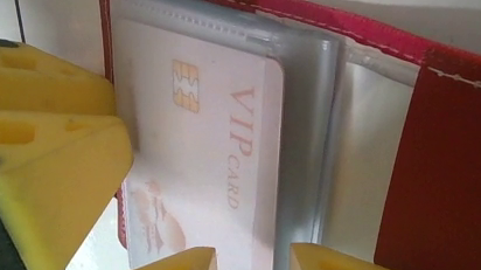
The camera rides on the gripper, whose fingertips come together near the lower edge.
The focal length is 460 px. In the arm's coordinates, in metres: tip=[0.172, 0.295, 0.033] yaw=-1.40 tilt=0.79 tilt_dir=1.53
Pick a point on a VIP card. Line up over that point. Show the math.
VIP card: at (207, 152)
Going straight down, the gripper lands at: (278, 251)
Gap right in the picture ~ -0.021 m
Gap up in the picture ~ 0.017 m
Picture right, in the arm's axes = (cos(yaw), sin(yaw)) = (cos(-1.40), sin(-1.40)) = (0.170, -0.985)
Picture up, in the arm's axes = (-sin(yaw), cos(yaw)) = (0.985, 0.170)
Move = gap right * picture right + gap up * picture up = -0.021 * (0.170, -0.985) + 0.017 * (0.985, 0.170) = (0.013, 0.024) m
Goal = tip + move = (0.172, 0.295) + (0.013, 0.024) = (0.185, 0.319) m
Length of the move = sqrt(0.013**2 + 0.024**2) = 0.027 m
Lined up before the move (within 0.02 m)? 0.027 >= 0.02, so no
